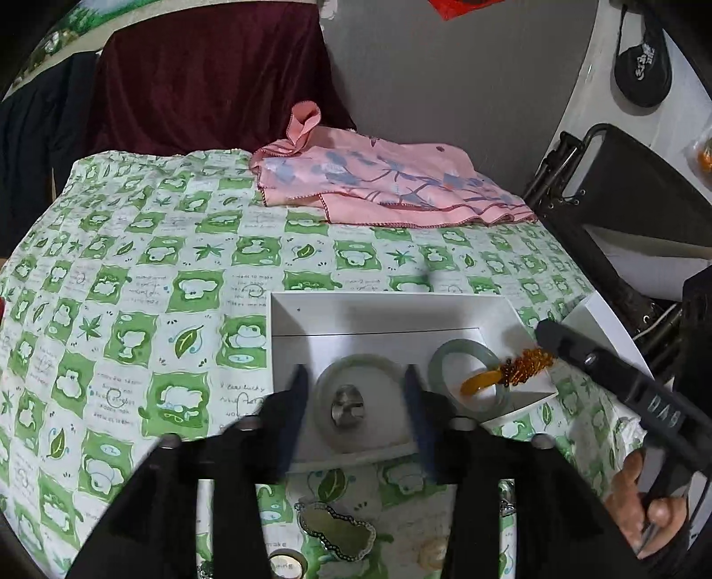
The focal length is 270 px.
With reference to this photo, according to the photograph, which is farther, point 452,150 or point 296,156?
point 452,150

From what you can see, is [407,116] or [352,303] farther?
[407,116]

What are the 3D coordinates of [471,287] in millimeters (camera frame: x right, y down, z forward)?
(120, -17, 273)

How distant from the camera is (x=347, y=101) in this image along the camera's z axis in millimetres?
521

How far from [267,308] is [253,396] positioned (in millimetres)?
56

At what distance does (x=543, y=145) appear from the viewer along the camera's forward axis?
24.67 inches

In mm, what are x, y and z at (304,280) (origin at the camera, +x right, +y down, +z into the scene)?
(-44, -19, 224)

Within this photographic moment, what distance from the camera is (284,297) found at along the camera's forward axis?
0.153 m

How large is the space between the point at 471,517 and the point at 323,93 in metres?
0.652

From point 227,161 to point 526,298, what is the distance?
0.452 m

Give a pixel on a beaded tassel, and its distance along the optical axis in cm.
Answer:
(525, 364), 16.6 cm

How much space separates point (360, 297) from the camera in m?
0.167

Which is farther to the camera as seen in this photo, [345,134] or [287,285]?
[345,134]

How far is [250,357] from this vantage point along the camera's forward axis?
16.6 centimetres

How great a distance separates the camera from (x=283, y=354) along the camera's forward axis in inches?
6.76

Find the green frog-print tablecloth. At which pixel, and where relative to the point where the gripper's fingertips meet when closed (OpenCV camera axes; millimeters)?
[133,276], offset (-193, -58, 47)

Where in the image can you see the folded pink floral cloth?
(378, 187)

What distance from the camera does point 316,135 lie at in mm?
470

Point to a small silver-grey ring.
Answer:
[348,407]

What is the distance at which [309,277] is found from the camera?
228 millimetres

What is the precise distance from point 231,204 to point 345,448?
10.63 inches
